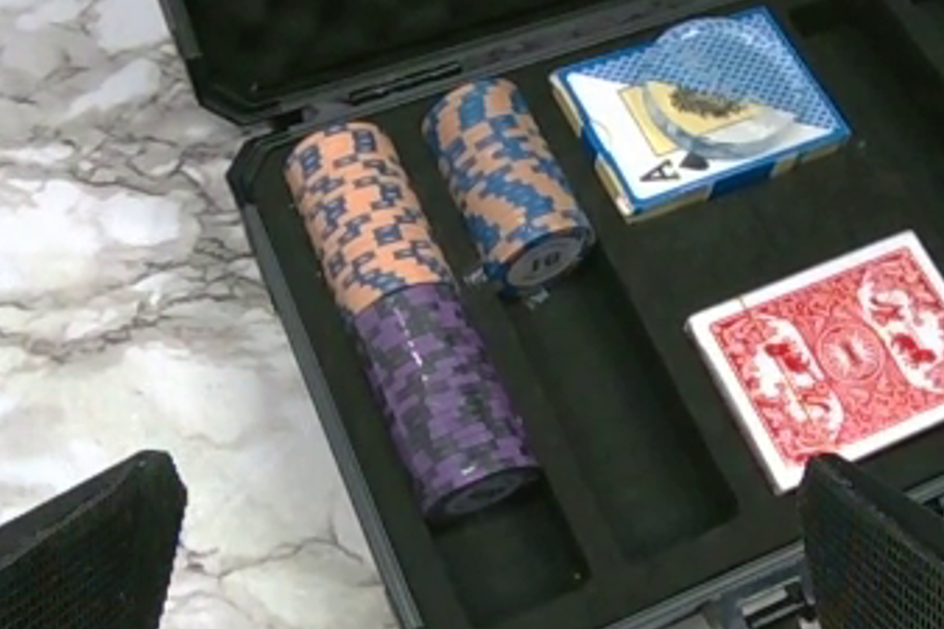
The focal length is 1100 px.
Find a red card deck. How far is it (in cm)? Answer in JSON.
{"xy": [850, 353], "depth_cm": 36.2}
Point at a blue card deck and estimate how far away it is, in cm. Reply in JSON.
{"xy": [702, 113], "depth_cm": 38.9}
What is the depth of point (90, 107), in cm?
44.5
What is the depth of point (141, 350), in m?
0.407
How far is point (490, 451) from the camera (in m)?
0.328
